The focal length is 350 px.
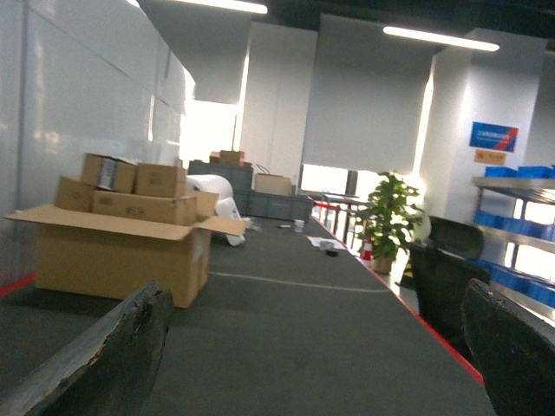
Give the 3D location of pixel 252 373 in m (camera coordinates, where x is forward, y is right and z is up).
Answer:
(0.767, -0.073, -0.347)

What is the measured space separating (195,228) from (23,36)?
78.2 centimetres

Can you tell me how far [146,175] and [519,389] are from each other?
3.675ft

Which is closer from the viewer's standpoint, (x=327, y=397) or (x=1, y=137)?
(x=327, y=397)

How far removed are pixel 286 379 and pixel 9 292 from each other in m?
0.840

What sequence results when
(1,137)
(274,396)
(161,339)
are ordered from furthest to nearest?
(1,137) > (274,396) > (161,339)

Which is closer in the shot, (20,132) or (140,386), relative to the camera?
(140,386)

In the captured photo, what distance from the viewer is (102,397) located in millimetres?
70

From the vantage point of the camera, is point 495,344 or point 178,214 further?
point 178,214

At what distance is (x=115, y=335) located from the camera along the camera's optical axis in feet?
0.240

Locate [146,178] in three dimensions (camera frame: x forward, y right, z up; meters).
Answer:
(1.077, -0.430, 0.117)

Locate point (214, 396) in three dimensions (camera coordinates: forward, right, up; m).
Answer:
(0.674, -0.138, -0.349)

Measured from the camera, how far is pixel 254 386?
72.1cm

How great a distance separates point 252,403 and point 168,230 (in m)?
0.499

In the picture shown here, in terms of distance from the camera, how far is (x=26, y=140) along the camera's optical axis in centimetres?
109.4

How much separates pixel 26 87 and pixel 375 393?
1.305 m

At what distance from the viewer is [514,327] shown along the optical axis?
78mm

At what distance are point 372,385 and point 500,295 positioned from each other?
788 millimetres

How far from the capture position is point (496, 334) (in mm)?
84

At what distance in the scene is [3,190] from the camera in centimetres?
101.6

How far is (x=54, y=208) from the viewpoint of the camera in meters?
1.041

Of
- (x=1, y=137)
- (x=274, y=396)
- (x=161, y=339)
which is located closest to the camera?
(x=161, y=339)

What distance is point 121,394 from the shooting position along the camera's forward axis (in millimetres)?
76
